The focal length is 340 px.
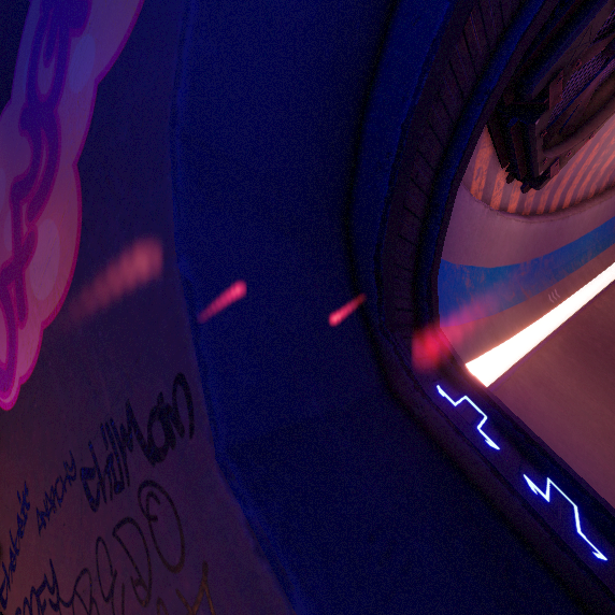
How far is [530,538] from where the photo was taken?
321 centimetres

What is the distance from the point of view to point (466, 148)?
224 inches

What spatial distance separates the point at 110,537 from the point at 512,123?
925cm

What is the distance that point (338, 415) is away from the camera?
2.94 metres

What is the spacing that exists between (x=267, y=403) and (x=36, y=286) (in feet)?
10.4

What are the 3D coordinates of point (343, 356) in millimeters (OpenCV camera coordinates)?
(352, 486, 3440)

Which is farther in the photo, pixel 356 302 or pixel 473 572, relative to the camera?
pixel 356 302

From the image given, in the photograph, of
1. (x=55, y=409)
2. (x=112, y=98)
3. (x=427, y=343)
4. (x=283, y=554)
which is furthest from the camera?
(x=427, y=343)

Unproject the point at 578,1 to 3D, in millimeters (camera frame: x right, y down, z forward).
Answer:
(4308, -4870, 5648)

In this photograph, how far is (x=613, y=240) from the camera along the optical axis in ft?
70.8

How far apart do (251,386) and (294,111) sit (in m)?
2.65

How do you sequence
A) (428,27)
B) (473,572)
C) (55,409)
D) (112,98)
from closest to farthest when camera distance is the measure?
(473,572)
(112,98)
(55,409)
(428,27)

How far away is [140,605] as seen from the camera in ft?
7.38

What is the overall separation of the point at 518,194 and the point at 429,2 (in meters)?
10.2

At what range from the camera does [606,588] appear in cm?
292

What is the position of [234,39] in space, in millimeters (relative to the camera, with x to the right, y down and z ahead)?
(-570, -2091, 2653)

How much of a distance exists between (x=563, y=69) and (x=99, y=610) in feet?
31.6

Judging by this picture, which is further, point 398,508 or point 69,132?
point 69,132

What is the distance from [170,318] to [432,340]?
4704 mm

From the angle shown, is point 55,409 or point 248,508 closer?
point 248,508

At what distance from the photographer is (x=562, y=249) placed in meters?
17.7

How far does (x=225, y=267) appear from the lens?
8.31 ft

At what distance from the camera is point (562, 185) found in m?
15.4
